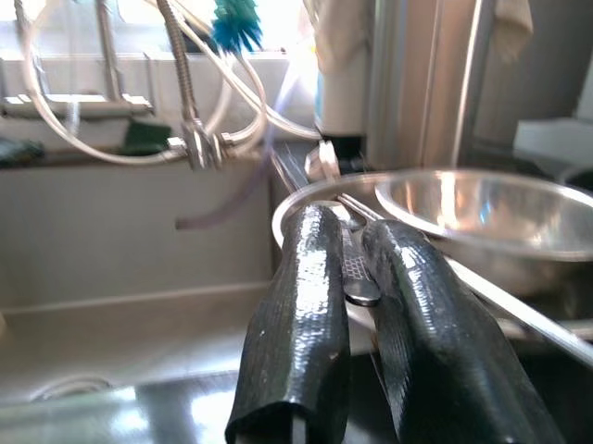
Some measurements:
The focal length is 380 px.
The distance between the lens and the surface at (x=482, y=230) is 236 mm.
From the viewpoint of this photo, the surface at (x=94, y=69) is 516 mm away.
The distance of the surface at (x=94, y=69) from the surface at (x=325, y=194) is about 440 mm.
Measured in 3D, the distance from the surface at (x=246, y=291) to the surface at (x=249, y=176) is 191 mm.
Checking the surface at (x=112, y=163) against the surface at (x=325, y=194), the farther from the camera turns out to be the surface at (x=112, y=163).
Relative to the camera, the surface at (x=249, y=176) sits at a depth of 549 mm.
